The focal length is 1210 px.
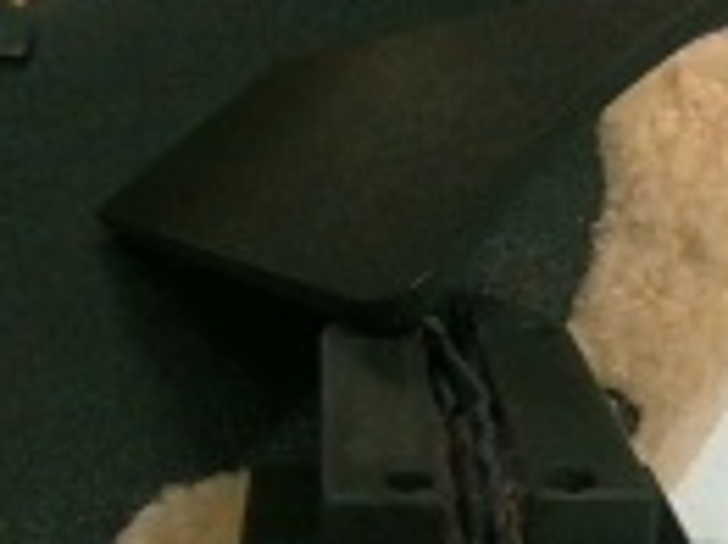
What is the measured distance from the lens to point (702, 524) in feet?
0.496

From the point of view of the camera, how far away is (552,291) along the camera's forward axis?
131mm

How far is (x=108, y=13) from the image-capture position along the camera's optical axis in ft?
0.551

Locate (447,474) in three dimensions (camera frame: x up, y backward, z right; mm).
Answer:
(-14, -84, 6)

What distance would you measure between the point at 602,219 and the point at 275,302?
0.040 meters

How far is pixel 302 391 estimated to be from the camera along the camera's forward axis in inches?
4.91

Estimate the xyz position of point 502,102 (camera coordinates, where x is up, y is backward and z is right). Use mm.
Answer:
(14, -101, 11)

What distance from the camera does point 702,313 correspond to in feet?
0.448

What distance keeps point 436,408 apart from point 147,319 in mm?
49

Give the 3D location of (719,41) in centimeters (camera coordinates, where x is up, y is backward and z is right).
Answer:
(2.9, -15.9, 4.5)

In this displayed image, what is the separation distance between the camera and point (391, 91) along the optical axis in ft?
0.403

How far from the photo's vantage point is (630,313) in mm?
134

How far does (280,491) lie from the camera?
0.099m

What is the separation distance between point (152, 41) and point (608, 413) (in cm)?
9.9

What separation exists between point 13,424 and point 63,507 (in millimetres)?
19

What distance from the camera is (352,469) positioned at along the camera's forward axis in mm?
84

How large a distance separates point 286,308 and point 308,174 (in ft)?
0.071
